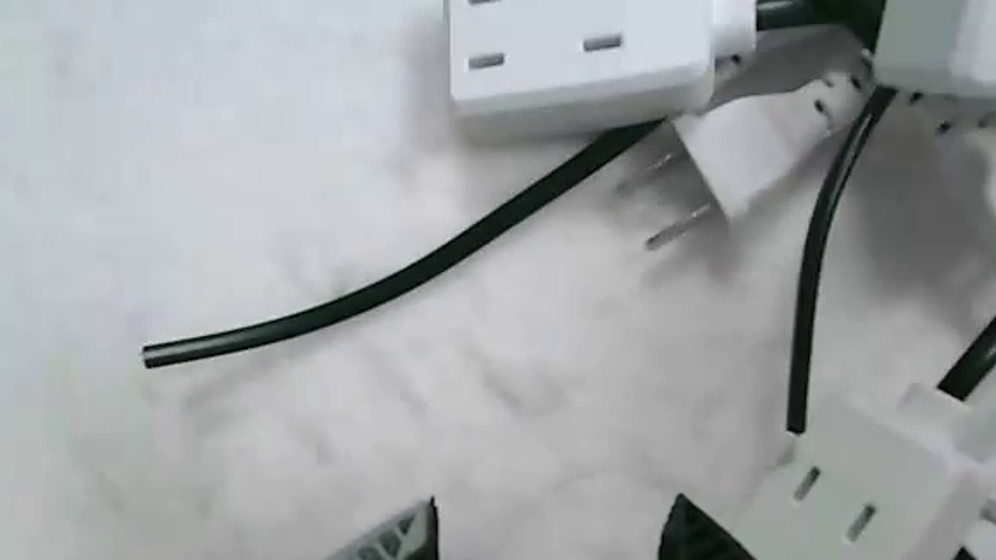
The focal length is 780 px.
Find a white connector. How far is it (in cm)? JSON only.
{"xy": [557, 50], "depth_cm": 14.4}
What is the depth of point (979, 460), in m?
0.136
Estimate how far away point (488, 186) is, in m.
0.171
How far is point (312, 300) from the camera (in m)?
0.182
